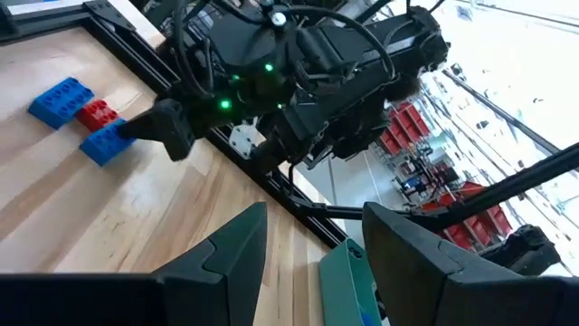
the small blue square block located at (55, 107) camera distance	12.0in.
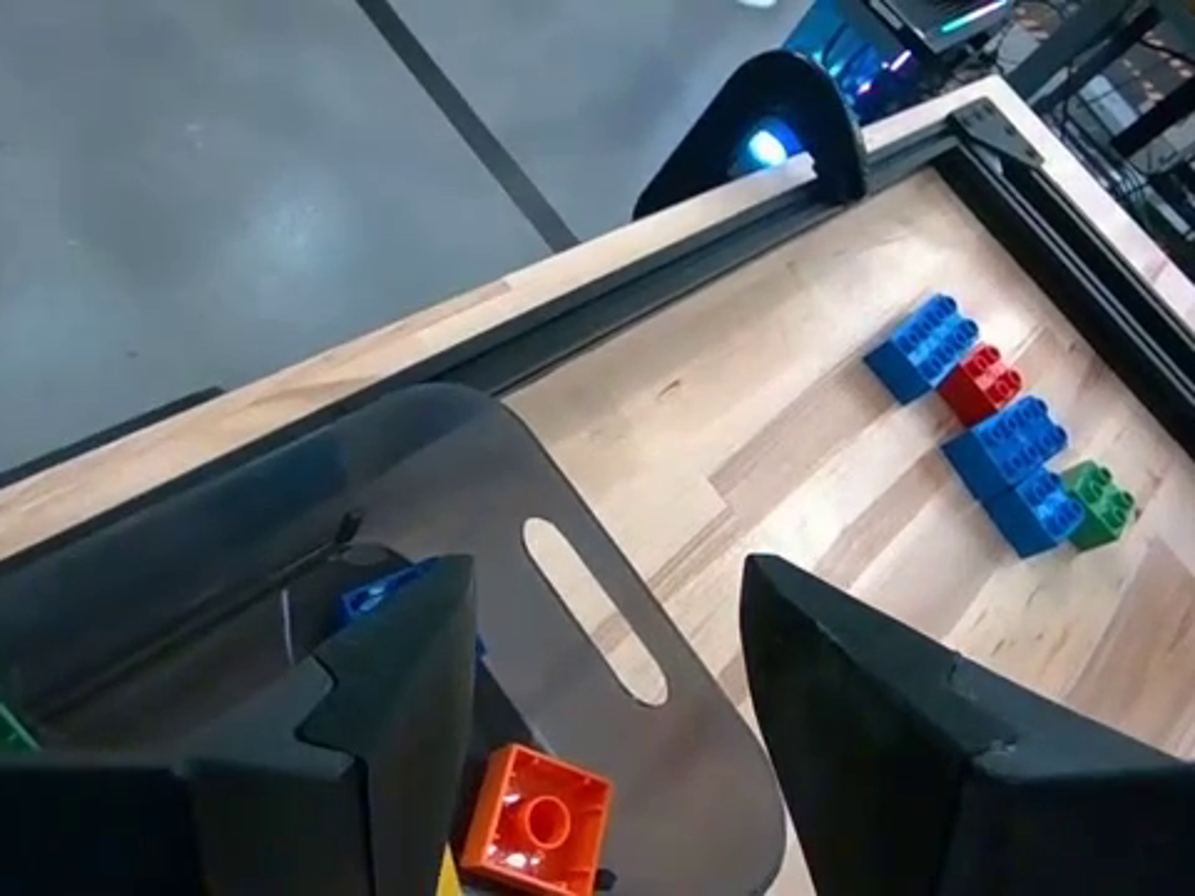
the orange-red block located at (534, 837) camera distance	7.9in.
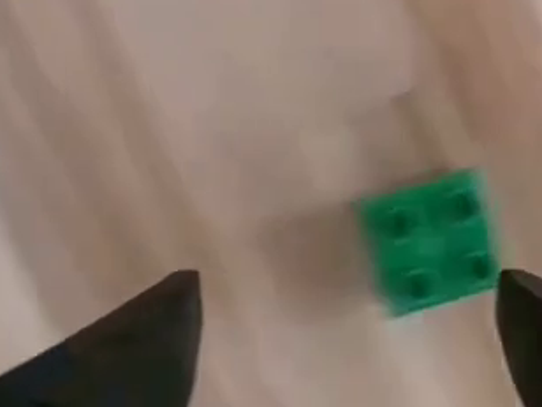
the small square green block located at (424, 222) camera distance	6.2in.
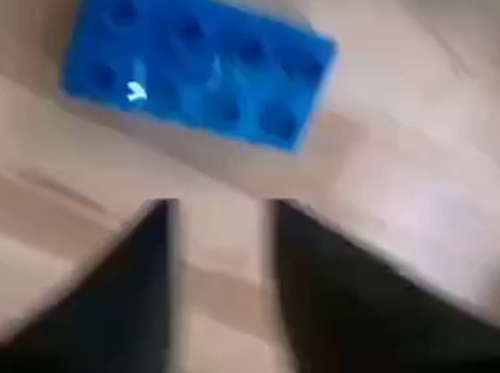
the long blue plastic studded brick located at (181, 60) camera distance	5.9in.
